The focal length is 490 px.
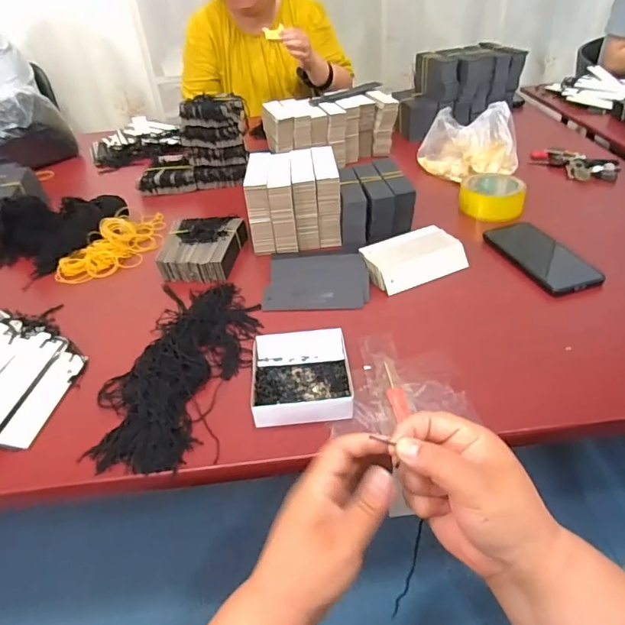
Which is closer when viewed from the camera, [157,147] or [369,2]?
[157,147]

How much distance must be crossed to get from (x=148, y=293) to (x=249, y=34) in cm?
105.9

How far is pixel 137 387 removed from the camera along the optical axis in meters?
0.505

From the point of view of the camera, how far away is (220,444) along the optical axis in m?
0.461

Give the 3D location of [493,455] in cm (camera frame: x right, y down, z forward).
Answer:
(11.9, 9.4, 32.2)

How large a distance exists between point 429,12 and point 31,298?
1653 mm

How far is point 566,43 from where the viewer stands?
5.974 ft

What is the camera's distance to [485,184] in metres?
0.805

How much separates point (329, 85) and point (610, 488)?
1.291m

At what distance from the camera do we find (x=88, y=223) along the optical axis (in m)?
0.783

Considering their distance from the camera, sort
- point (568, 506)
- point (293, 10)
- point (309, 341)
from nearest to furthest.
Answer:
1. point (309, 341)
2. point (568, 506)
3. point (293, 10)

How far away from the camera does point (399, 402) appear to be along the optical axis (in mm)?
480

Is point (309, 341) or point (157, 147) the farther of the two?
point (157, 147)

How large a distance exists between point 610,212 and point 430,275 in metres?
0.367

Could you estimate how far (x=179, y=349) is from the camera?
548 millimetres

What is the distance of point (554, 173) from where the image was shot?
2.901 ft

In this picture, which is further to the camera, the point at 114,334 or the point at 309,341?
the point at 114,334

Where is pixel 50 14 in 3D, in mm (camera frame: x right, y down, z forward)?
(-899, -1025, 1678)

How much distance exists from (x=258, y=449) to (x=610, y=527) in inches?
41.31

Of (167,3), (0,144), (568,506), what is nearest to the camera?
(0,144)

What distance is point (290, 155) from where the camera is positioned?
750 mm

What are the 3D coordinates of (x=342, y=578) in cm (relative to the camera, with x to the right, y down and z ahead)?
(1.9, 16.9, 30.9)

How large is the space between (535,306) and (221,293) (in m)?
0.391
